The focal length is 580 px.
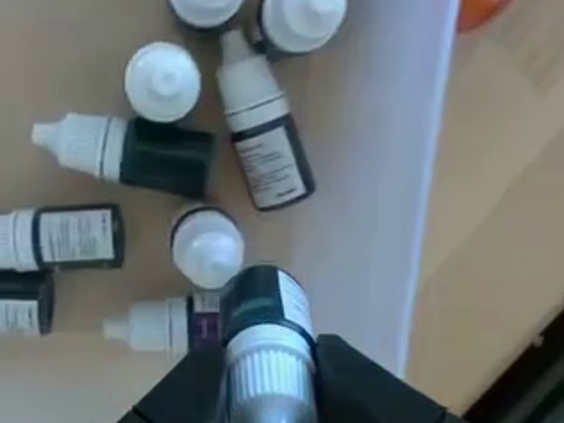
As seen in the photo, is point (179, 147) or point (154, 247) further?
point (154, 247)

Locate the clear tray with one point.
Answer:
[379, 202]

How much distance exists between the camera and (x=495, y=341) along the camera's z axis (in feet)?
0.691

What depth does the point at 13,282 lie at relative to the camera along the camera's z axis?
0.151 meters

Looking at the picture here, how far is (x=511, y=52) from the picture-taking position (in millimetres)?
191

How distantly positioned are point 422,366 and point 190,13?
14.1 centimetres

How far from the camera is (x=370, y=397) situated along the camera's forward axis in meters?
0.079

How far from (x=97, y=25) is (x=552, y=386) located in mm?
194

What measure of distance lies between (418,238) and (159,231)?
0.082 m

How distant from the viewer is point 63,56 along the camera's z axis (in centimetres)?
15.9

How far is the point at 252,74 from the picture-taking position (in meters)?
0.154

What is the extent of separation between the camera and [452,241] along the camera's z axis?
199 mm

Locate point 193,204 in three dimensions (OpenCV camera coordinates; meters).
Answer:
(-0.027, -0.002, 0.175)

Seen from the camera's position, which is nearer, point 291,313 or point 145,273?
point 291,313

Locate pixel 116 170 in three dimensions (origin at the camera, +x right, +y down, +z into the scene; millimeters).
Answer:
(-44, -11, 151)

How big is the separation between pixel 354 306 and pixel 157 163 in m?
0.084

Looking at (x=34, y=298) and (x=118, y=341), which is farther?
(x=118, y=341)

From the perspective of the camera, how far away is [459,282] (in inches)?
7.96
